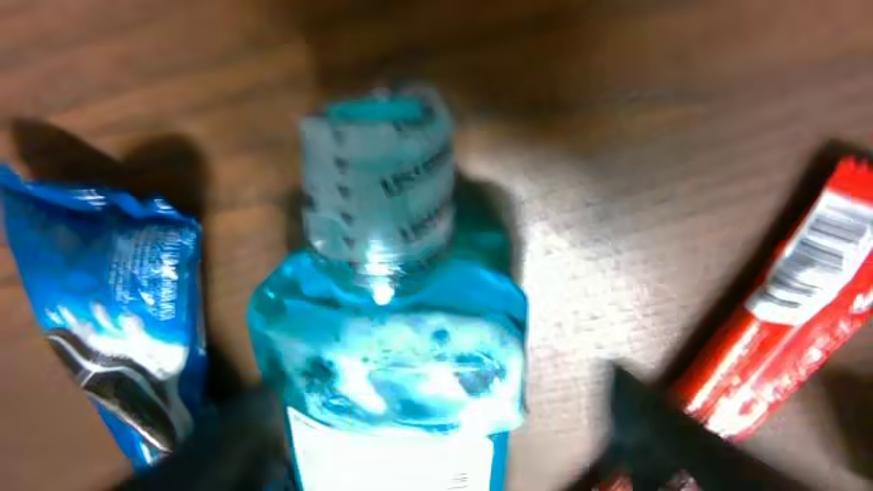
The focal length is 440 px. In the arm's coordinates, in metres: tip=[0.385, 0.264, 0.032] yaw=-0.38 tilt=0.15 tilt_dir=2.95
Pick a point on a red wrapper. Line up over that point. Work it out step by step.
Red wrapper: at (805, 311)
Where the gripper would land: (454, 299)
Offset right in the picture ≈ 0.087 m
Offset up in the picture ≈ 0.010 m, ignoring height (the point only appears below the landing spot because of the viewpoint)
Picture right, in the arm's axes = (cos(yaw), sin(yaw)) = (cos(-0.38), sin(-0.38)) = (0.929, -0.371)
Picture up, in the arm's axes = (-sin(yaw), cos(yaw)) = (0.371, 0.929)
Move = offset right · picture right + offset up · picture up = 0.087 · (0.929, -0.371) + 0.010 · (0.371, 0.929) = (0.085, -0.023) m
New position = tip + move = (0.385, 0.264) + (0.085, -0.023) = (0.470, 0.241) m
Length of the move = √(0.085² + (-0.023)²) = 0.088 m
Already lined up (within 0.02 m)? 0.088 ≥ 0.02, so no
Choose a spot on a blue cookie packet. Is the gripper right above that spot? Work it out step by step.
Blue cookie packet: at (104, 246)
Where the gripper would land: (454, 299)
Offset right in the picture ≈ -0.090 m
Offset up in the picture ≈ 0.021 m
Picture right, in the arm's axes = (cos(yaw), sin(yaw)) = (cos(-0.38), sin(-0.38)) = (0.929, -0.371)
Picture up, in the arm's axes = (-sin(yaw), cos(yaw)) = (0.371, 0.929)
Move = offset right · picture right + offset up · picture up = -0.090 · (0.929, -0.371) + 0.021 · (0.371, 0.929) = (-0.076, 0.053) m
New position = tip + move = (0.385, 0.264) + (-0.076, 0.053) = (0.309, 0.317) m
Length of the move = √((-0.076)² + 0.053²) = 0.093 m
Lined up (within 0.02 m)? 0.093 ≥ 0.02, so no
